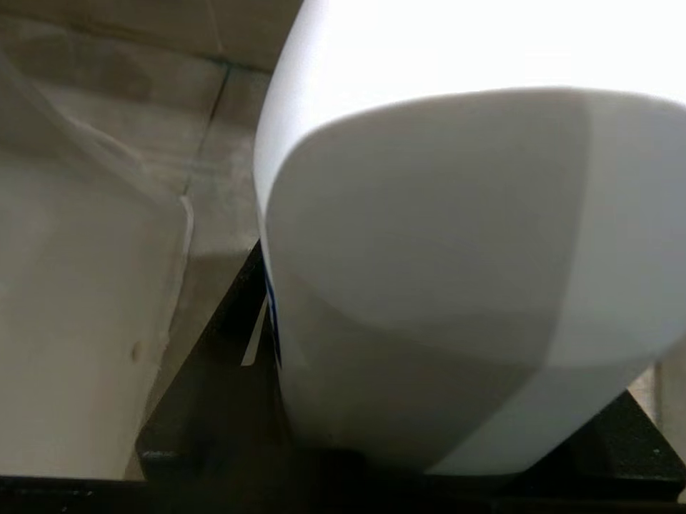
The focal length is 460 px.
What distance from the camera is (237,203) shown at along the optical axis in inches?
16.68

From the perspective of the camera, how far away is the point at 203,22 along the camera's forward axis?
433 millimetres

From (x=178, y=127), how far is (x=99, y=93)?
0.285 feet

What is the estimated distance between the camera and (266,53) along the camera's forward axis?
1.512 feet

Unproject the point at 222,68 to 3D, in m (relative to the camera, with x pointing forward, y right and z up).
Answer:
(0.473, -0.124, 0.194)

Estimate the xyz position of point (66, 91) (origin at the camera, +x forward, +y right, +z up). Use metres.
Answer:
(0.447, -0.270, 0.162)

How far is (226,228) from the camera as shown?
0.414 m

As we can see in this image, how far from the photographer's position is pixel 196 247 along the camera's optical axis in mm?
406

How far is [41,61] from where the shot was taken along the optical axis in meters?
0.455

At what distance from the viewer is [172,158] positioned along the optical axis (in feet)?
1.421

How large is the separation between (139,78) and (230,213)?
175mm

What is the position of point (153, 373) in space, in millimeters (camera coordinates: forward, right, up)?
(363, -150, -92)

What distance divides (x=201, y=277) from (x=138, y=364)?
3.54 inches

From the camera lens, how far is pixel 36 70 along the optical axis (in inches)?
17.81

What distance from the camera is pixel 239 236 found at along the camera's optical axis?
413 millimetres
